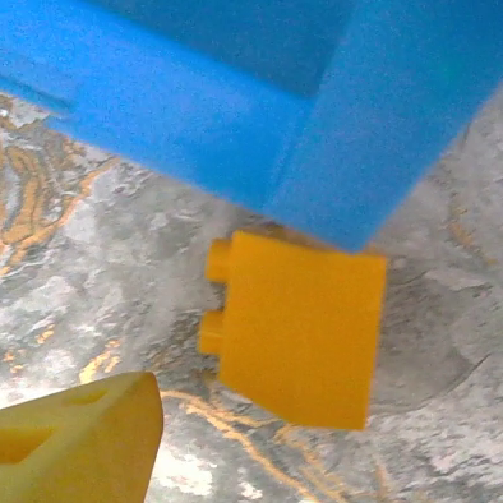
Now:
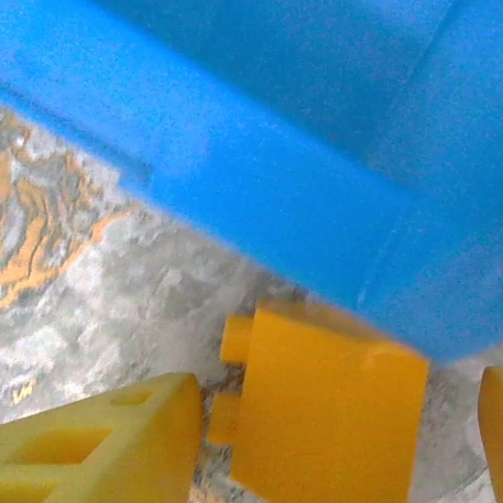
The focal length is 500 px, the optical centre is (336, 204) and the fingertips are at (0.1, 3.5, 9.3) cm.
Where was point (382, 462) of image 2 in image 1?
[349, 367]
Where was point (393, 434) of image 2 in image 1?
[360, 334]
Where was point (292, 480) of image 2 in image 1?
[278, 383]
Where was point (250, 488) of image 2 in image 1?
[253, 400]
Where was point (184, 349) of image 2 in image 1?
[179, 284]
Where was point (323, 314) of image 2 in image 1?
[299, 238]
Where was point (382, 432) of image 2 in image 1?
[350, 333]
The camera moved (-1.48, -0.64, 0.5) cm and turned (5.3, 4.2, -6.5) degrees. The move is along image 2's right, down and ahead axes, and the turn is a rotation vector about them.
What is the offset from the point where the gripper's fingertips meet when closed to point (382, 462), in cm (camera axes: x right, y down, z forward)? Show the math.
Match in image 1: (349, 367)
Lens distortion: small
Without the rotation = (349, 367) rotated by (-5.3, -4.2, 6.5) degrees = (290, 419)
Disparity in x = 290 - 382 = -92 px
Pixels from centre = 290 - 336 = -46 px
Depth = (focal length · move right - pixels from centre · move ahead) / disparity = (500 · (-1.48) - (-46) · 0.5) / (-92) = (-740 - (-23)) / (-92) = -717 / (-92) = 7.8 cm
Right of the camera = (x - centre x) · depth / focal length = (382 - 336) · 7.8 / 500 = 0.7 cm
Down from the camera = (y - centre y) · depth / focal length = (462 - 204) · 7.8 / 500 = 4.0 cm
Offset = (right, down, depth) - fingertips = (0.7, 4.0, 7.8) - (0.1, 3.5, 9.3) = (0.6, 0.5, -1.5) cm
Between the fingers? yes
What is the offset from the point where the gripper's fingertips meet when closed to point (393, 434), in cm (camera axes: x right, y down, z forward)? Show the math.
Match in image 1: (360, 334)
Lens distortion: small
Without the rotation = (360, 334) rotated by (-5.3, -4.2, 6.5) degrees = (306, 385)
Disparity in x = 306 - 393 = -87 px
Pixels from centre = 306 - 336 = -30 px
Depth = (focal length · move right - pixels from centre · move ahead) / disparity = (500 · (-1.48) - (-30) · 0.5) / (-87) = (-740 - (-15)) / (-87) = -725 / (-87) = 8.3 cm
Right of the camera = (x - centre x) · depth / focal length = (393 - 336) · 8.3 / 500 = 0.9 cm
Down from the camera = (y - centre y) · depth / focal length = (434 - 204) · 8.3 / 500 = 3.8 cm
Offset = (right, down, depth) - fingertips = (0.9, 3.8, 8.3) - (0.1, 3.5, 9.3) = (0.8, 0.3, -1.0) cm
Between the fingers? yes
